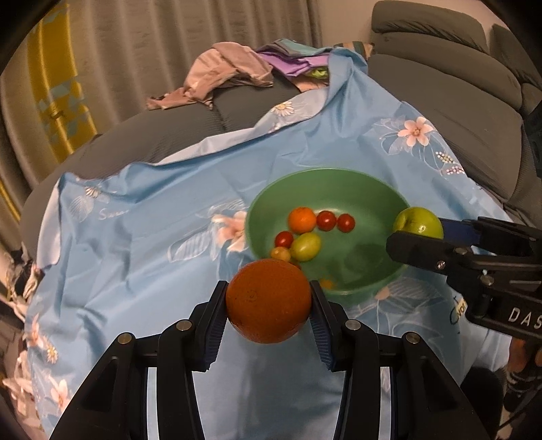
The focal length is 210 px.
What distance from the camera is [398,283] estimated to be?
0.23 m

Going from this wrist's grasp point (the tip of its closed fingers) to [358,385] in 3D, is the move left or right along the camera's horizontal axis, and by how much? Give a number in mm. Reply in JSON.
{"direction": "right", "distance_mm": 27}

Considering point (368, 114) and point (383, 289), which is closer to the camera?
point (383, 289)

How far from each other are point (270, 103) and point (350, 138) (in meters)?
0.26

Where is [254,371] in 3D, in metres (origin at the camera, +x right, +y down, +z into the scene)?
(-0.017, 0.151, 0.189)

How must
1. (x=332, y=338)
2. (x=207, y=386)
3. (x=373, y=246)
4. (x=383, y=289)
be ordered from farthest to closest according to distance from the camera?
(x=373, y=246) → (x=383, y=289) → (x=207, y=386) → (x=332, y=338)

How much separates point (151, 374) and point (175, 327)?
0.22 meters

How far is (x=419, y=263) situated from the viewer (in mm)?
92

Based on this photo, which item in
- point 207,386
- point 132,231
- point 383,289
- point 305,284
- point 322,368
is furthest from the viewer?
point 132,231

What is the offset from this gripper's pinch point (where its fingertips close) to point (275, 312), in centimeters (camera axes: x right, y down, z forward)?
(0.3, 0.1, -4.2)

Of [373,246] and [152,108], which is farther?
[152,108]

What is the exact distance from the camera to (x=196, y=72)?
44.5 cm

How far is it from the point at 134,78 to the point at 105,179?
2.015 feet

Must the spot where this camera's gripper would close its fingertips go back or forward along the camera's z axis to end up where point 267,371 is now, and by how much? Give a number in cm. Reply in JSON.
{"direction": "forward", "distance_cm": 5.7}

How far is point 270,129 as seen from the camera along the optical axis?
52.5cm

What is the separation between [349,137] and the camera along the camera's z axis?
0.55 m

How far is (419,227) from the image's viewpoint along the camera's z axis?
0.10 meters

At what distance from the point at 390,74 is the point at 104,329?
1.04m

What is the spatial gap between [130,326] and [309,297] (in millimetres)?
289

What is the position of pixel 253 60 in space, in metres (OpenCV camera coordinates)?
(-0.045, -0.470, 0.426)

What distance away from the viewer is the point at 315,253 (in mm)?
269

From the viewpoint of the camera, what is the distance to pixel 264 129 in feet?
1.68

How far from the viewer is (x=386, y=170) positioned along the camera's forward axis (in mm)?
393

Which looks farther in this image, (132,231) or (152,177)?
(152,177)

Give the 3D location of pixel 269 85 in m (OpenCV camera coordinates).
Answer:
(-0.003, -0.442, 0.519)

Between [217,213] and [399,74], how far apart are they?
78.2 centimetres

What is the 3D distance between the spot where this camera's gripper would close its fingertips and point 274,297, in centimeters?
3.9
